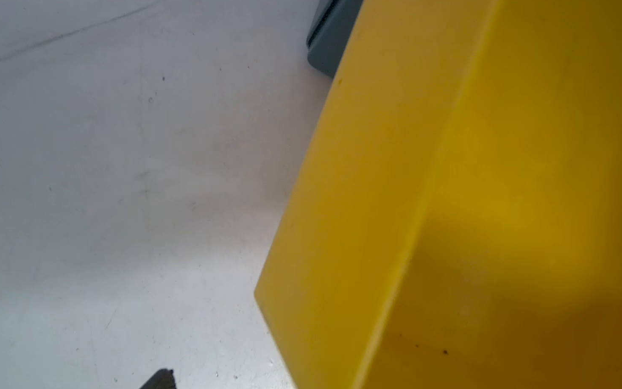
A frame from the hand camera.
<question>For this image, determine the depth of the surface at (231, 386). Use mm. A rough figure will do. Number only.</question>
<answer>145</answer>
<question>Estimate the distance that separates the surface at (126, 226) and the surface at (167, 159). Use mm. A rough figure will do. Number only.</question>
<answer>37</answer>
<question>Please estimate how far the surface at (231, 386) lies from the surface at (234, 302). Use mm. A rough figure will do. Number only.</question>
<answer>43</answer>
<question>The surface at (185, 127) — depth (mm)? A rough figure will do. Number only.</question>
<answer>143</answer>
